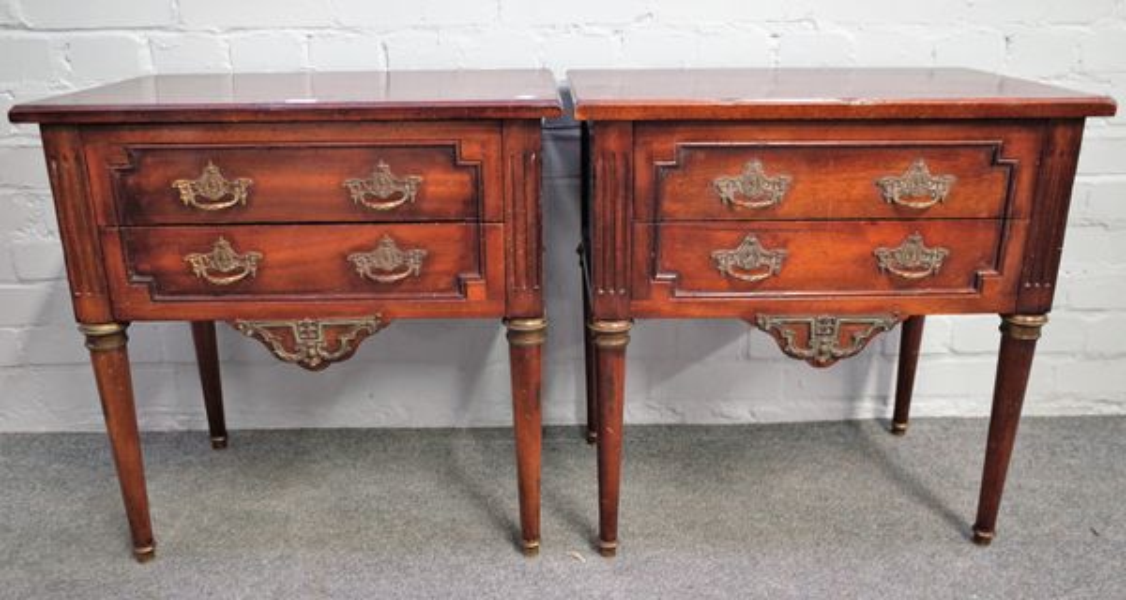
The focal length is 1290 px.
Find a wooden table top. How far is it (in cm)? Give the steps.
Position in the image: (310, 96)
Edges: (10, 115), (554, 92)
Span in pixels = sqrt((554 - 10)^2 + (115 - 92)^2) = 544 px
True span: about 63.2 cm
Distance = focal length * true span / span in pixels = 1290 * 63.2 / 544 = 149.9 cm
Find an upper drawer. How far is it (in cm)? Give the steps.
Position in the image: (297, 173)
Edges: (91, 173), (496, 173)
Span in pixels = 496 - 91 = 405 px
True span: about 46.7 cm
Distance = focal length * true span / span in pixels = 1290 * 46.7 / 405 = 148.7 cm
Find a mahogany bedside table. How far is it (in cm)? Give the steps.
Position in the image: (299, 225)
Edges: (59, 225), (539, 222)
Span in pixels = sqrt((539 - 59)^2 + (225 - 222)^2) = 480 px
True span: about 56.1 cm
Distance = focal length * true span / span in pixels = 1290 * 56.1 / 480 = 150.8 cm
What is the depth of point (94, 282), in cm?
151.9
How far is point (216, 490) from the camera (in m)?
1.86
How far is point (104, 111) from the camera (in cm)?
144.1
